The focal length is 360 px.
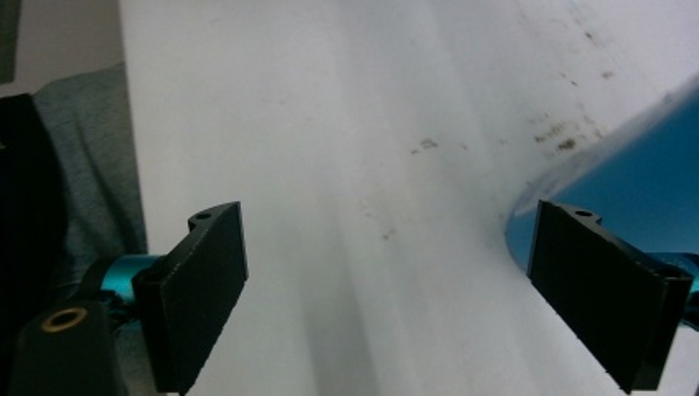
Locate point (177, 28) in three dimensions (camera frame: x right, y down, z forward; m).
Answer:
(-0.115, -0.113, 0.239)

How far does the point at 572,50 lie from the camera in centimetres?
23.0

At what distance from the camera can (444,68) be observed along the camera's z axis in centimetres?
22.6

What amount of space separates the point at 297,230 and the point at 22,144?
0.28 m

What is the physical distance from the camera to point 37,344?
0.05 m

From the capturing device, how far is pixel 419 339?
0.17m

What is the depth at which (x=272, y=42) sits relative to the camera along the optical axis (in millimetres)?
234

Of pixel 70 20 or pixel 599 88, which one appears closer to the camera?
pixel 599 88

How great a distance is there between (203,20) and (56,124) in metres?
0.19

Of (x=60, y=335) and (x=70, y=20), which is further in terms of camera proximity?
(x=70, y=20)

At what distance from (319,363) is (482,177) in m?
0.13

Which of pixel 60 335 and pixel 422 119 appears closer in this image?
pixel 60 335

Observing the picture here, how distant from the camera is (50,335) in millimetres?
54

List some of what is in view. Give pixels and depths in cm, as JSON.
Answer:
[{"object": "bottle", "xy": [635, 185], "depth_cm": 10.3}]

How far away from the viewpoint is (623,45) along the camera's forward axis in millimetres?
231

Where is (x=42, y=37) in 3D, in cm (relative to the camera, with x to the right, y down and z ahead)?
(-90.4, -47.3, 105.0)

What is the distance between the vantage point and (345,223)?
0.19 metres

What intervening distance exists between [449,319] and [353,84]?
0.476 feet
